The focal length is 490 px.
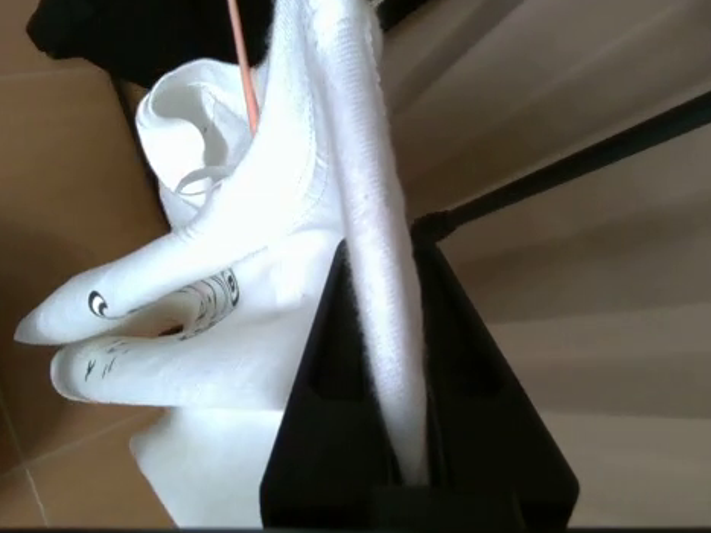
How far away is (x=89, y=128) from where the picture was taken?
1109 mm

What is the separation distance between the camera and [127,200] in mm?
1125

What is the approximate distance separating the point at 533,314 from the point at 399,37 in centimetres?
53.9

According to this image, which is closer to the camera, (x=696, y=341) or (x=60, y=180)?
(x=696, y=341)

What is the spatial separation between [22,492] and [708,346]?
1.185 meters

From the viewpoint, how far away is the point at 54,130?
1072mm

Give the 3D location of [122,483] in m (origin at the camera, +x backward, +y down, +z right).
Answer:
(-1.022, 0.462, -0.495)

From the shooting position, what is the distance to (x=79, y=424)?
39.39 inches

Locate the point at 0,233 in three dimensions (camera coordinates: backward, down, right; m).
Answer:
(-0.987, -0.067, -0.731)

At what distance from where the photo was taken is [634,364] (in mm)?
703

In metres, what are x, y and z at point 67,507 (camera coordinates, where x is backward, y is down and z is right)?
(-0.964, 0.487, -0.580)

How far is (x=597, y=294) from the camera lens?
0.728m

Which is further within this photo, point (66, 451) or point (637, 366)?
point (66, 451)

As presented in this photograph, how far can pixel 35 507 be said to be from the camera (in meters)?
0.936

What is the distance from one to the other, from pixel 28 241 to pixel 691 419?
4.010 feet

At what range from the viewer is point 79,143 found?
1.095 meters

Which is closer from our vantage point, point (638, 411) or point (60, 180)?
point (638, 411)

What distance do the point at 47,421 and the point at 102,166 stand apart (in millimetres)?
562

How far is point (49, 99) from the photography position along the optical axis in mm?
1076

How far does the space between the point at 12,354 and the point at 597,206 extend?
1096 mm

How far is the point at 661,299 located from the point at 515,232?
0.240 meters
